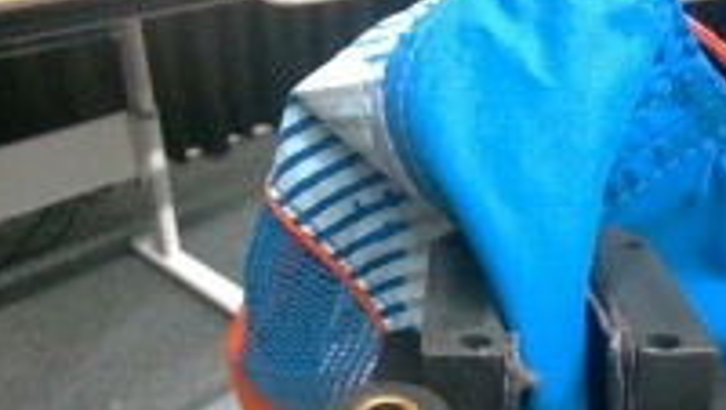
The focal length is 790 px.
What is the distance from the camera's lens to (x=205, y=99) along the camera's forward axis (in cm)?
237.5

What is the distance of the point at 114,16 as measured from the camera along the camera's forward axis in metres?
1.205

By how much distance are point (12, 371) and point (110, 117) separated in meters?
0.555

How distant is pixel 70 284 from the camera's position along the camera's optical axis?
1.930 m

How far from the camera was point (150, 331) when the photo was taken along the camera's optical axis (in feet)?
5.749

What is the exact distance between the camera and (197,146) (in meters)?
2.411

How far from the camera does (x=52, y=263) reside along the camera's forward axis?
201.7cm

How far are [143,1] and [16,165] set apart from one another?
24.03 inches

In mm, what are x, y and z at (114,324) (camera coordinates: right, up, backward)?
(-534, -265, -1781)

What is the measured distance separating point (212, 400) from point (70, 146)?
60.7cm

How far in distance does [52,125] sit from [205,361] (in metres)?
0.748

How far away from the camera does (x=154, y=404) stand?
5.068ft

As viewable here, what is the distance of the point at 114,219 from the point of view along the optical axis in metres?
2.216

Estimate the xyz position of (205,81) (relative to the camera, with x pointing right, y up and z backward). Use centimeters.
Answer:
(-43.8, 34.6, -234.9)

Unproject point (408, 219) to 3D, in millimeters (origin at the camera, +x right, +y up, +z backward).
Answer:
(7, -2, -109)

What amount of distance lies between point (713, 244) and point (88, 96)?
2.082m

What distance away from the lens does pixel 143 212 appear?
7.390ft
